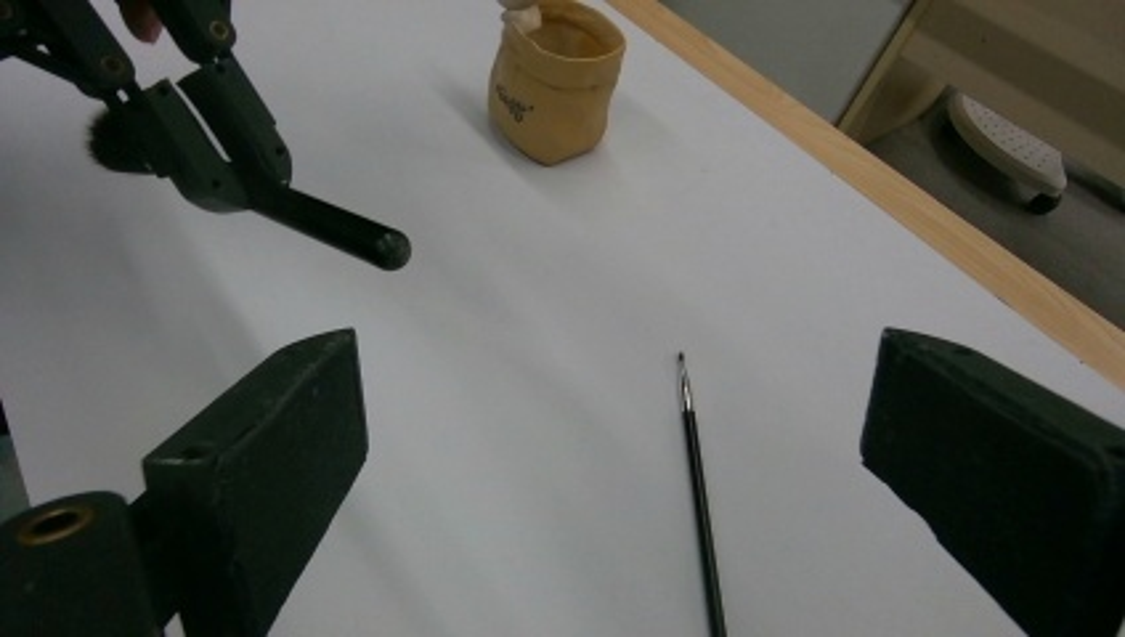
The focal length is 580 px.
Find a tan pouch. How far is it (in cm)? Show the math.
Location: (555, 70)
Edges: (495, 67), (611, 95)
Apparent size = √((611 − 495)² + (95 − 67)²) = 119 px
True size ≈ 7.5 cm
Depth = focal length × true size ÷ apparent size = 580 × 7.5 ÷ 119 = 36.6 cm
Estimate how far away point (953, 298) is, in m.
0.377
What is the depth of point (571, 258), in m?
0.341
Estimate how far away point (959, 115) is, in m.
1.640
